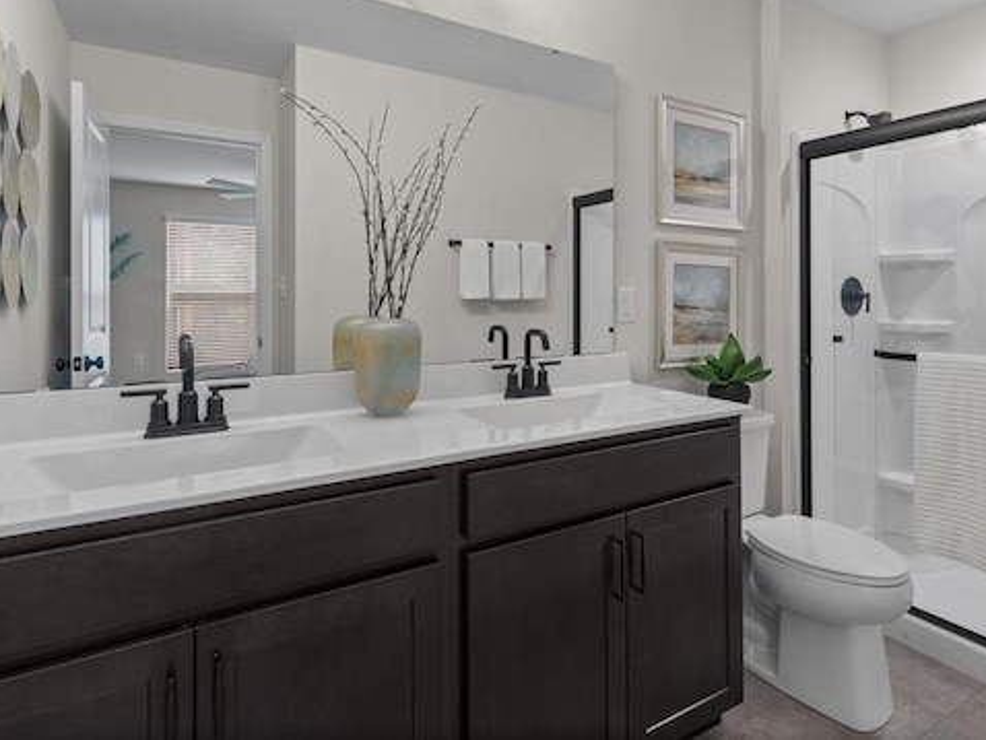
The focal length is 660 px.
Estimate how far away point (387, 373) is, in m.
1.60
